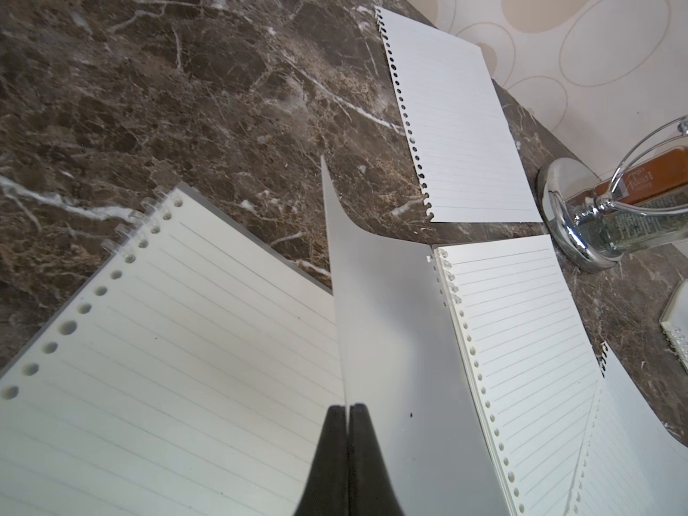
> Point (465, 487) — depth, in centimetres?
Around 19.6 cm.
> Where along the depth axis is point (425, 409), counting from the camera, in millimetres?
Around 201 mm.
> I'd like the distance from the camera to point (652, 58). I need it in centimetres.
Around 36.7 cm.
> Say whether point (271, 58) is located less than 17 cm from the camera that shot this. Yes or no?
No.
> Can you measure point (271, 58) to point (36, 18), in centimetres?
Around 14.4 cm.
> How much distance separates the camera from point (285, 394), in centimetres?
Around 16.7 cm.
